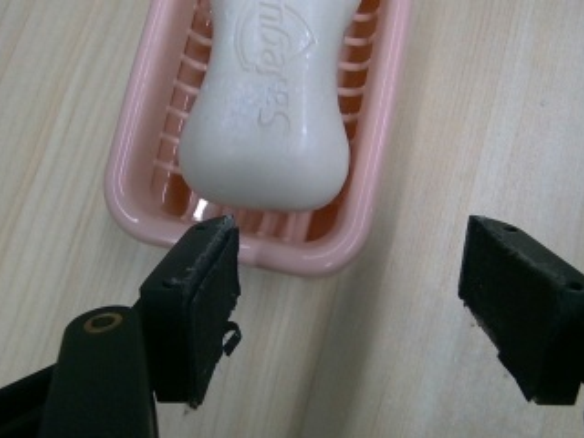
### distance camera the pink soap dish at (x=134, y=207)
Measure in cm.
approx. 12.8 centimeters

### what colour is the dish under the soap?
pink

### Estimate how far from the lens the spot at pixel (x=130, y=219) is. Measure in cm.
approx. 12.6 centimeters

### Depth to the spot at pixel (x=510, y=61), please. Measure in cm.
approx. 15.2 centimeters

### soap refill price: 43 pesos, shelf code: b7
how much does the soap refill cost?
43 pesos

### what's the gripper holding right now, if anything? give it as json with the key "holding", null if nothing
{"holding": null}

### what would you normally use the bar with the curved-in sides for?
it's soap, used for washing your hands or body.

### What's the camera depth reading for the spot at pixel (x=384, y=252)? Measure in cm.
approx. 14.9 centimeters

